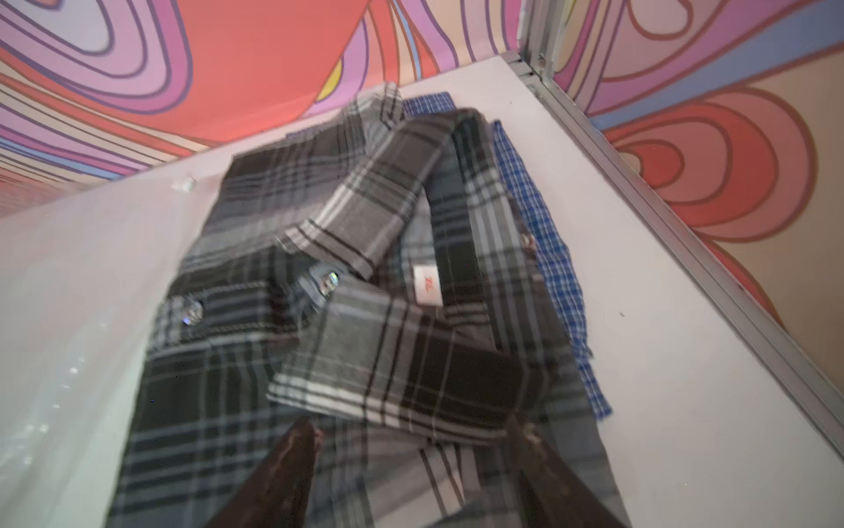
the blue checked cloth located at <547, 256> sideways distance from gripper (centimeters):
8.5 right
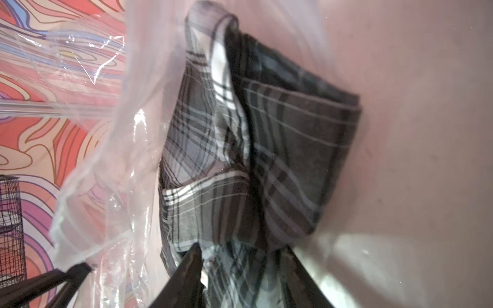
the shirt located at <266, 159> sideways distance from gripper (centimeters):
1.3 right
